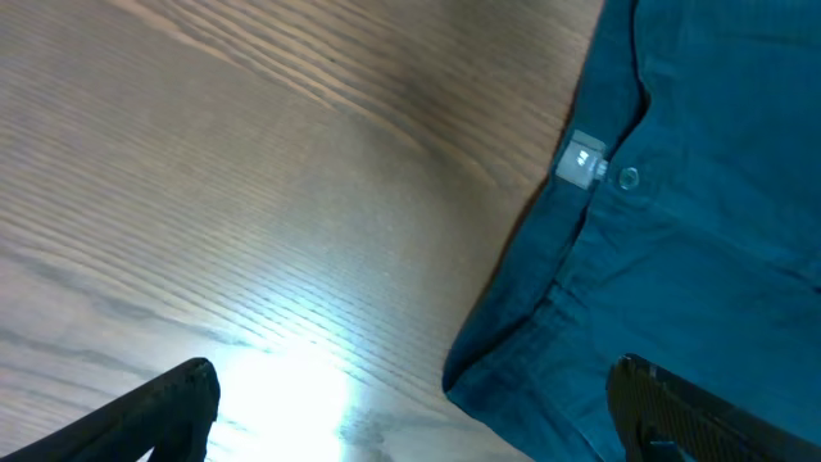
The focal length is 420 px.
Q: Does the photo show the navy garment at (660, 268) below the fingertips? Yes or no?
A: No
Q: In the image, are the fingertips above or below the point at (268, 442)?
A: Above
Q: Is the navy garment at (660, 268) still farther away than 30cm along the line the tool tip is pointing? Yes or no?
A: No
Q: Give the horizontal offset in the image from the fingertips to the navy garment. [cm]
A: right 20.5
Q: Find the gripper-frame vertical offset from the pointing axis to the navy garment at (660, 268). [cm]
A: down 10.7
